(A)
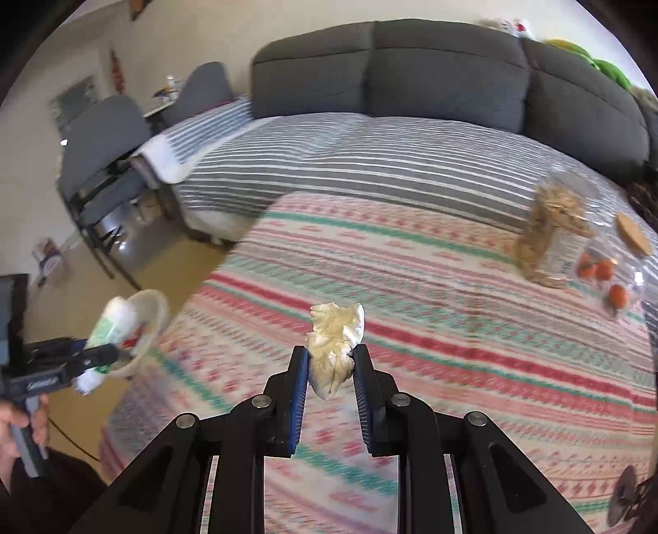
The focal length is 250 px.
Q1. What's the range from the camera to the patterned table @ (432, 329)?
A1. 25.5 centimetres

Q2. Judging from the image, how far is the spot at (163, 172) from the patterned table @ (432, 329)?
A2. 91.6 centimetres

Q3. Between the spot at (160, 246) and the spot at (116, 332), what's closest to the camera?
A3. the spot at (116, 332)

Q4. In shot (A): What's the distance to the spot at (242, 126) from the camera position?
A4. 85.9 centimetres

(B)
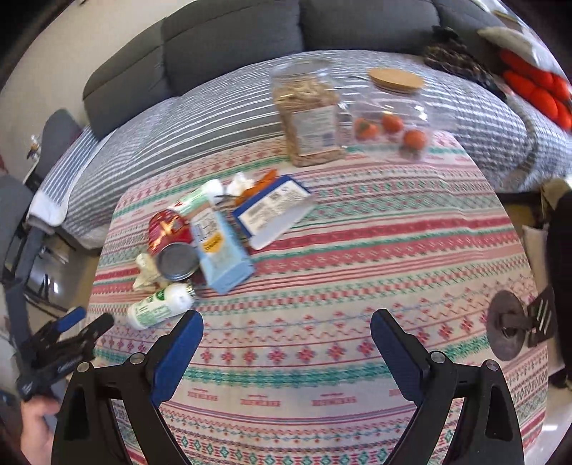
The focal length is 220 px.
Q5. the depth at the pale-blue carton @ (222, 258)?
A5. 23.0 centimetres

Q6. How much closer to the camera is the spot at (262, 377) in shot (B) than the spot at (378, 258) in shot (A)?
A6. 14.4 centimetres

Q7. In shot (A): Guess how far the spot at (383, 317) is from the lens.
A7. 27.7 centimetres

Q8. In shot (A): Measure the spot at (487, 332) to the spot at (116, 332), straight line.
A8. 62.0 centimetres

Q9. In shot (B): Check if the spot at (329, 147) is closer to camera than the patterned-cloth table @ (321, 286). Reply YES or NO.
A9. NO

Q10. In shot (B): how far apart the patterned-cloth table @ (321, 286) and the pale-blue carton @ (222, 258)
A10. 11.0 centimetres

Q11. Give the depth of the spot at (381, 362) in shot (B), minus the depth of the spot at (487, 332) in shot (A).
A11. -6.4 centimetres

